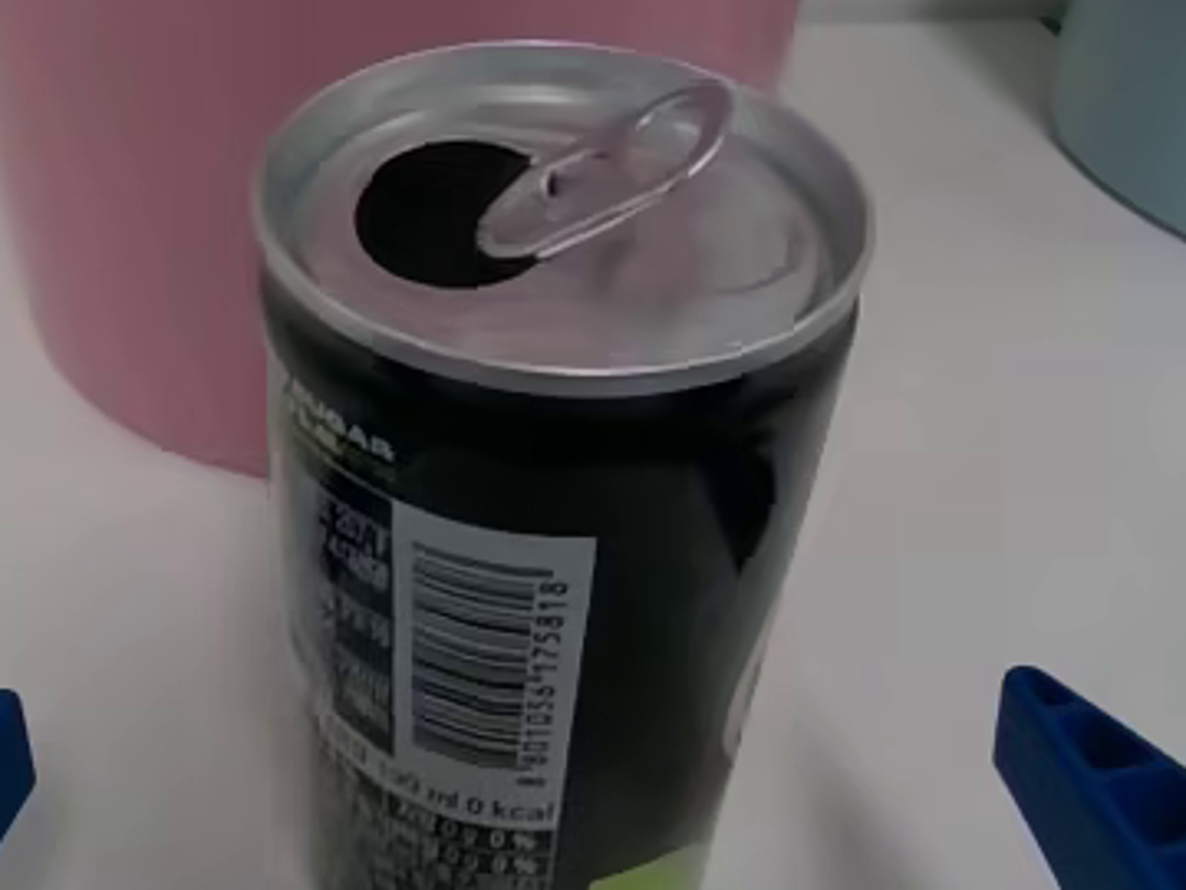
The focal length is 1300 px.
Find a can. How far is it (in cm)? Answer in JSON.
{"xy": [548, 416], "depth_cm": 9.5}
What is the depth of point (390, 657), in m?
0.116
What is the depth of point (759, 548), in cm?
11.3
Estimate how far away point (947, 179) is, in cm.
32.3
